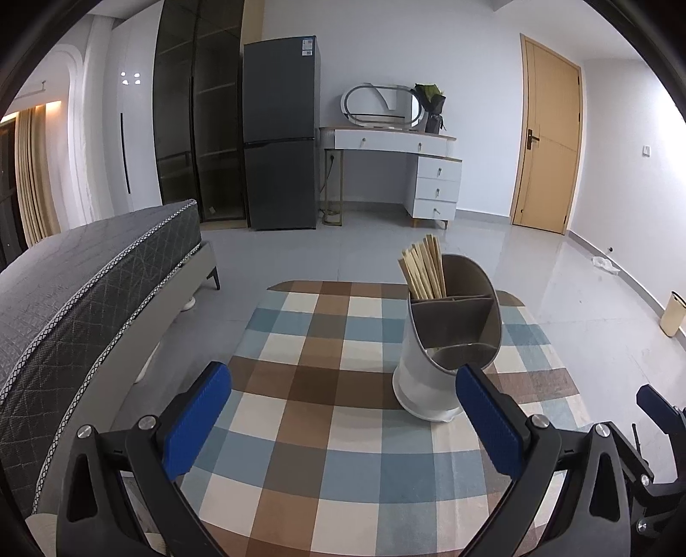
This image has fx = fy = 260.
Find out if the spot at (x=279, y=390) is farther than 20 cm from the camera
yes

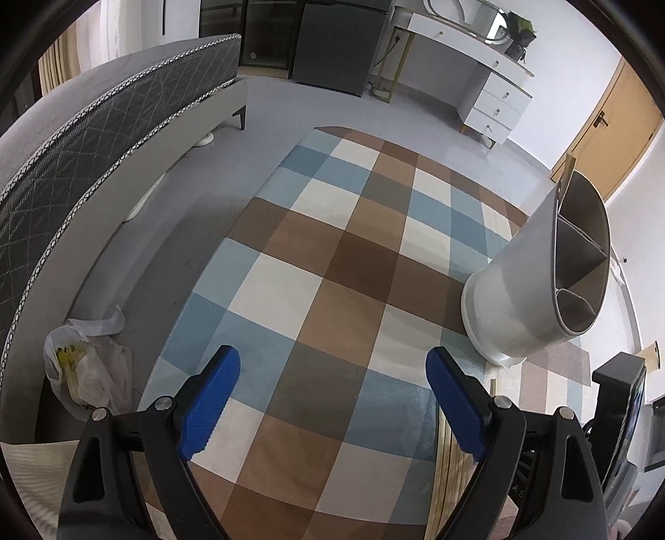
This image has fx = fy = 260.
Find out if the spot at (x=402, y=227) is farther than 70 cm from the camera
no

